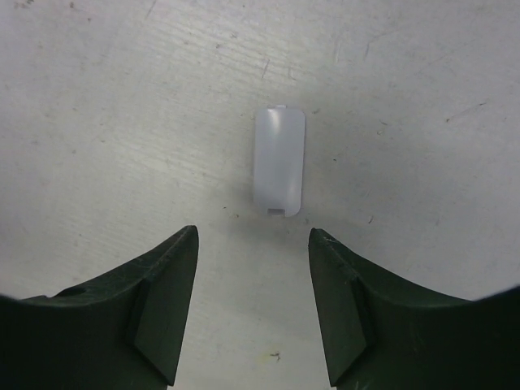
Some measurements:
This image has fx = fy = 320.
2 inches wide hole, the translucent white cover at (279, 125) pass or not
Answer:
Yes
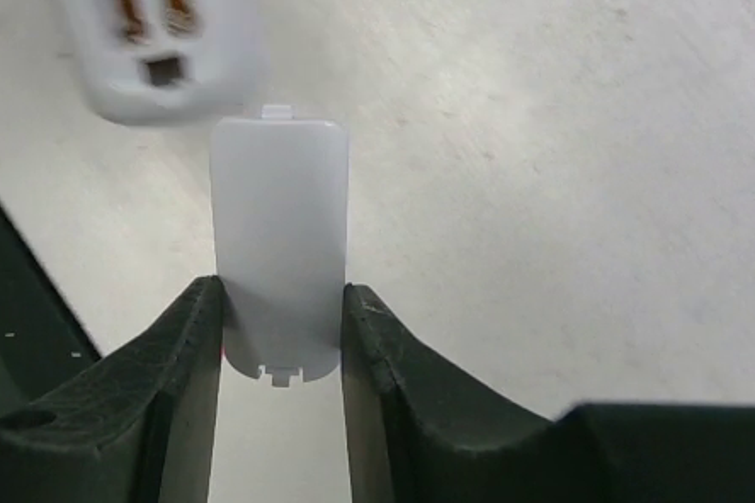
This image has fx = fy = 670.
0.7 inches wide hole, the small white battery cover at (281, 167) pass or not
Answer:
No
